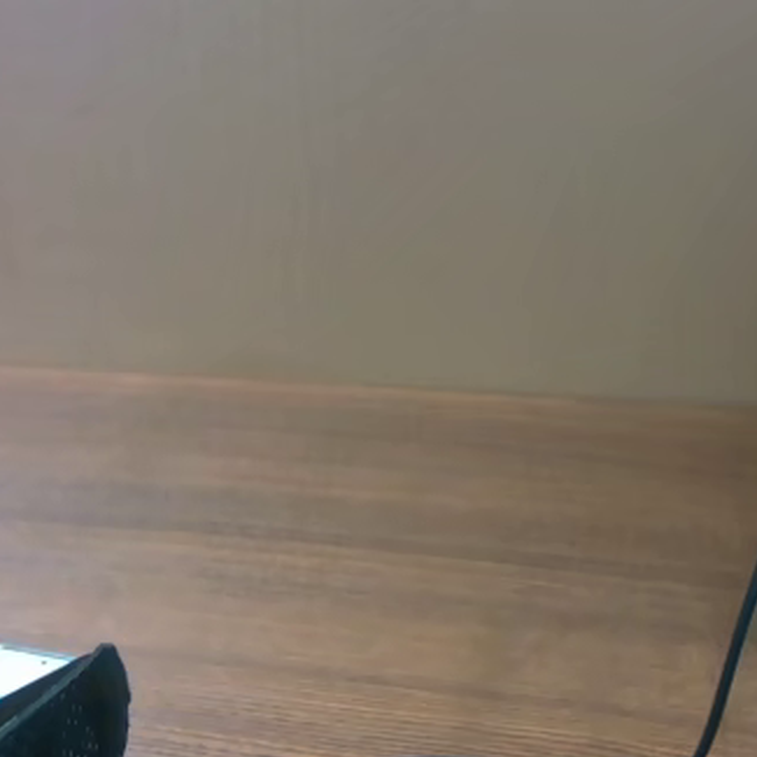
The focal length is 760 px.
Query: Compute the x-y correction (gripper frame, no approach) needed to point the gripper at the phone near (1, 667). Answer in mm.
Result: left by 224 millimeters and down by 172 millimeters
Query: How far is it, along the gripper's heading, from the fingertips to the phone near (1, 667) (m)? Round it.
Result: 0.19 meters
